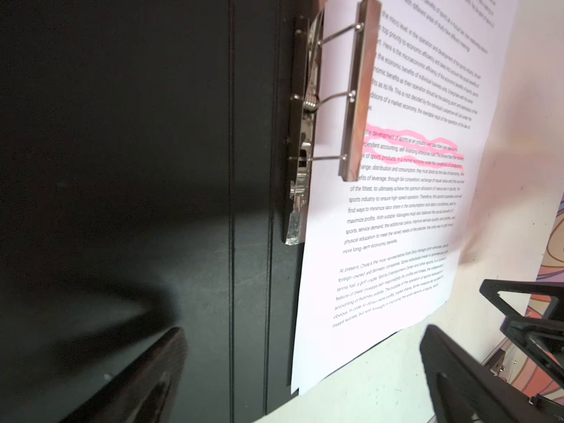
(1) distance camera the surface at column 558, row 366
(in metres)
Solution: ~0.169m
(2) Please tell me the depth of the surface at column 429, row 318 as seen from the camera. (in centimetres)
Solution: ~25.3cm
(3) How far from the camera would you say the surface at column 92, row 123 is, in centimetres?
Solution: ~8.0cm
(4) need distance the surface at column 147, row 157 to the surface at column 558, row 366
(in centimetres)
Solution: ~30.4cm
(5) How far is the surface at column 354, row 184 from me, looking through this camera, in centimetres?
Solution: ~14.6cm
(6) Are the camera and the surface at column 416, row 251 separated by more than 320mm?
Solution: Nope
